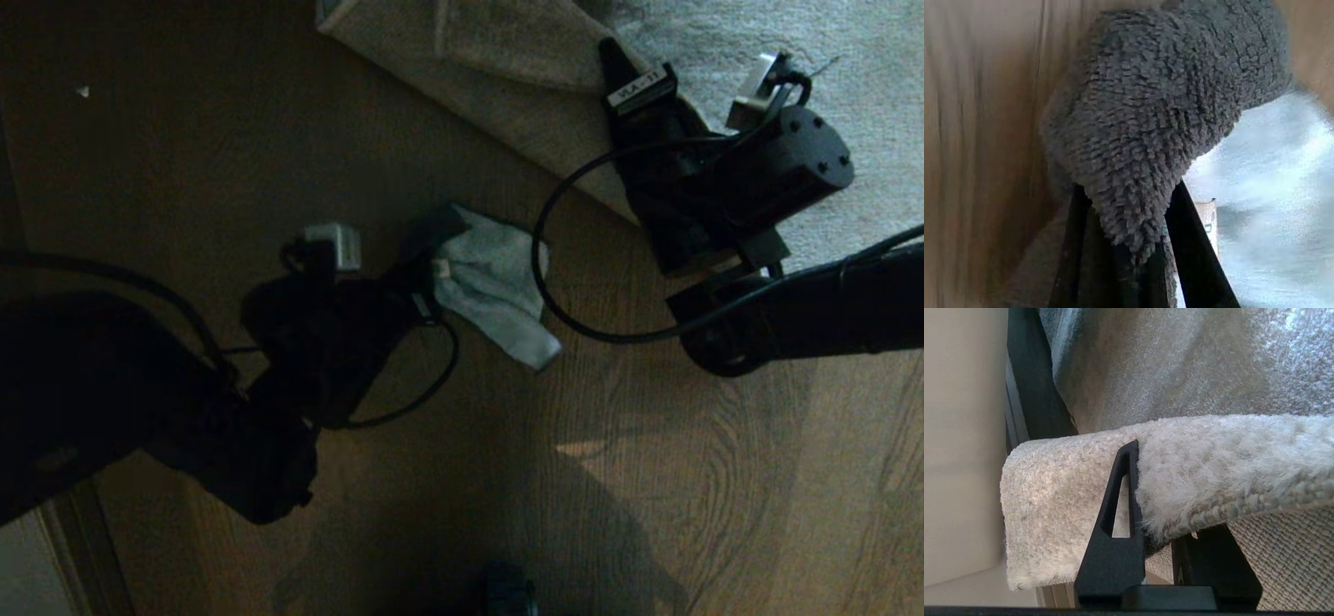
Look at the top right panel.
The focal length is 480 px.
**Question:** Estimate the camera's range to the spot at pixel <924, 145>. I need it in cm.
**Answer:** Approximately 15.1 centimeters

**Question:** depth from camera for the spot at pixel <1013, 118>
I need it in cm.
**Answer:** Approximately 16.9 centimeters

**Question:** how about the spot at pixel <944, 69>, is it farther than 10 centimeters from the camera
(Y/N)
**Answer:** Y

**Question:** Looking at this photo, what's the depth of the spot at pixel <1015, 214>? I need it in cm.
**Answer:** Approximately 17.1 centimeters

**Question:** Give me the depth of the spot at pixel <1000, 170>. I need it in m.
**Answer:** Approximately 0.167 meters

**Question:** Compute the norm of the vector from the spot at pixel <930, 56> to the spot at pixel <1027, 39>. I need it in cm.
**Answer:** Approximately 3.5 centimeters

